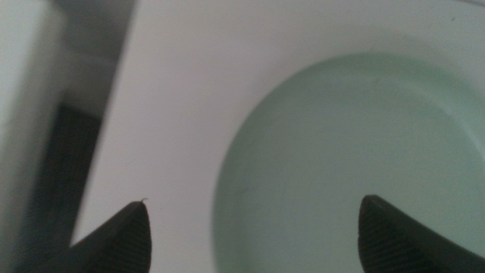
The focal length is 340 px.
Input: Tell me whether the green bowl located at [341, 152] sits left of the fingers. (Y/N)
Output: N
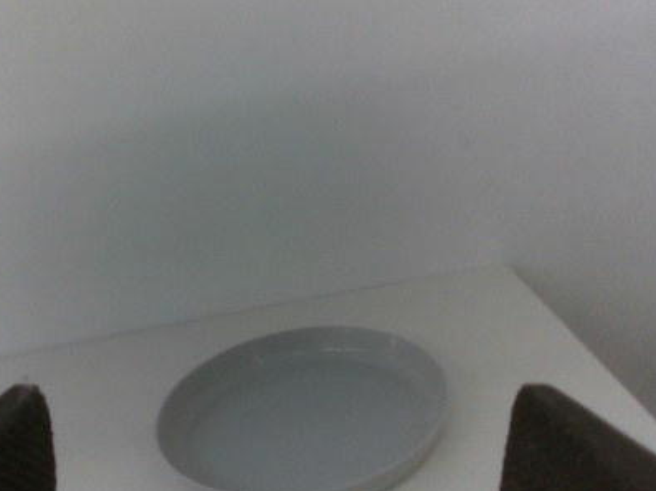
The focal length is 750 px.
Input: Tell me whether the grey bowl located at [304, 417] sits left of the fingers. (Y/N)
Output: N
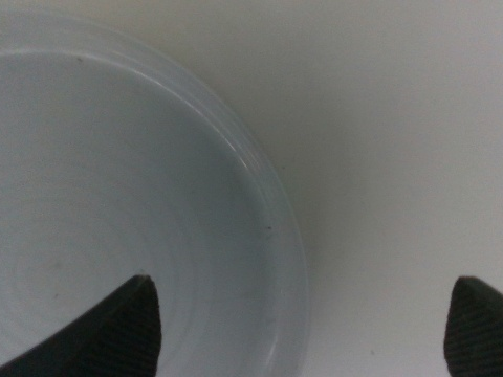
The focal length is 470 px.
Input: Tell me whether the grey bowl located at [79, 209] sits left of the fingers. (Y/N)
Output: Y
